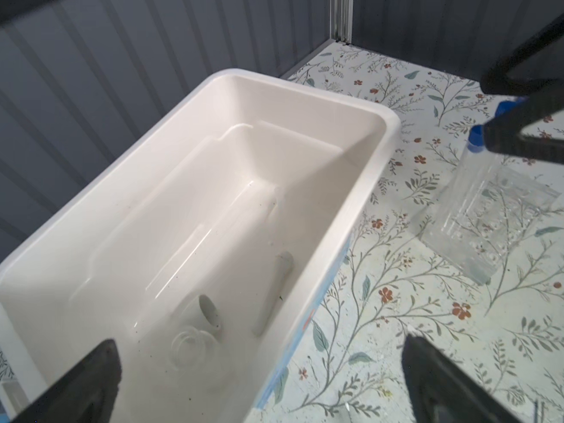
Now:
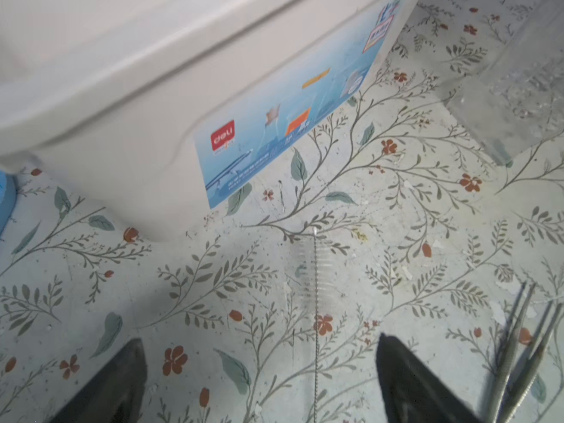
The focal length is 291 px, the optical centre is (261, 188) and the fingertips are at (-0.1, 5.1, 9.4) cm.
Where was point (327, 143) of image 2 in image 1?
[336, 307]
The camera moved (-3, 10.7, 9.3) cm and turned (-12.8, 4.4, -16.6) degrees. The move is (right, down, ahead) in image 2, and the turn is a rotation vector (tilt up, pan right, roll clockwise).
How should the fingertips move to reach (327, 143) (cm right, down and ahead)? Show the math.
Match in image 1: (336, 307)
Lens distortion: small, but non-square pixels can throw off triangulation
Depth ≈ 27.5 cm
Right of the camera ≈ 6.2 cm
Down from the camera ≈ -4.0 cm
From the fingertips = (right, down, depth) - fingertips = (6.2, -4.0, 27.5) - (-0.1, 5.1, 9.4) = (6.3, -9.1, 18.1) cm
Between the fingers? no
